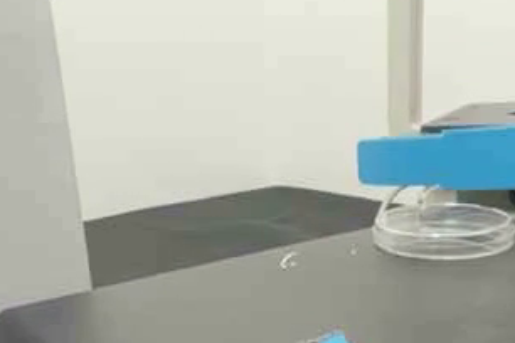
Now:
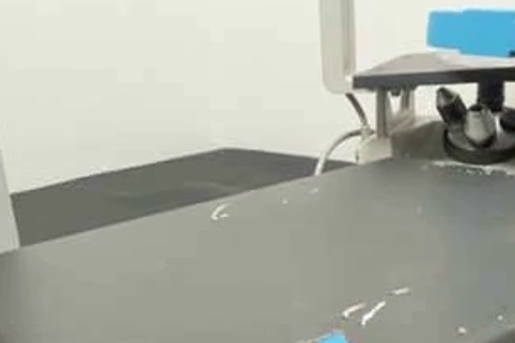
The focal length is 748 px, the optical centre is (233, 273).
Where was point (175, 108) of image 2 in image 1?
[233, 146]
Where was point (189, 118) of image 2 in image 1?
[245, 156]
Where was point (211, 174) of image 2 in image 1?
[266, 212]
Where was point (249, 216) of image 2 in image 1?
[319, 265]
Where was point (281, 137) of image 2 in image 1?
[337, 177]
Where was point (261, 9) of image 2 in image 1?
[322, 52]
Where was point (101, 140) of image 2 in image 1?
[160, 175]
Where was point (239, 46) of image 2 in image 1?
[299, 87]
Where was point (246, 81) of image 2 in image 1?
[304, 121]
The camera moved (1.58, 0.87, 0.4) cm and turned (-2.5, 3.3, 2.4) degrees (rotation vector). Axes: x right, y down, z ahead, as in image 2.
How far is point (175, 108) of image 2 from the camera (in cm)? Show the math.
Same point in image 1: (233, 146)
Lens distortion: small
With the camera's turn undone = (233, 146) rotated by (2.5, -3.3, -2.4) degrees = (184, 113)
Parallax in x = 184 - 175 = 9 px, too small to triangulate
Estimated depth ≈ 150.6 cm
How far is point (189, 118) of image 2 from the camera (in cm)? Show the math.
Same point in image 1: (245, 156)
Lens distortion: small
With the camera's turn undone = (245, 156) rotated by (2.5, -3.3, -2.4) degrees = (196, 123)
Parallax in x = 196 - 189 = 7 px, too small to triangulate
Estimated depth ≈ 153.3 cm
